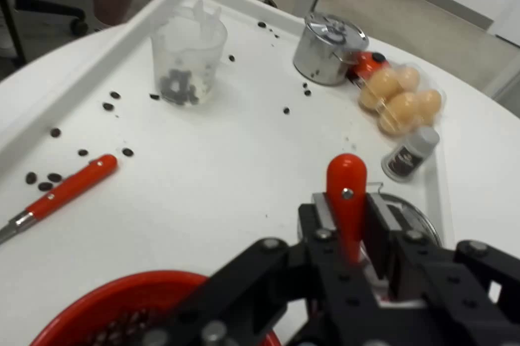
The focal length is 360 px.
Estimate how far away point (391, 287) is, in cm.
13.4
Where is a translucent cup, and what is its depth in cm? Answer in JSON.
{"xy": [188, 50], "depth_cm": 36.7}
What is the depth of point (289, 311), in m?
0.32
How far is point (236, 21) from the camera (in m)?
0.56
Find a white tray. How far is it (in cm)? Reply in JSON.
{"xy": [238, 129], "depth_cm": 42.8}
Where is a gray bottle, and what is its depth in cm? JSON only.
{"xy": [409, 154], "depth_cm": 43.3}
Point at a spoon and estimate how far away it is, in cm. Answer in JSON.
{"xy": [347, 171], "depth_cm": 16.4}
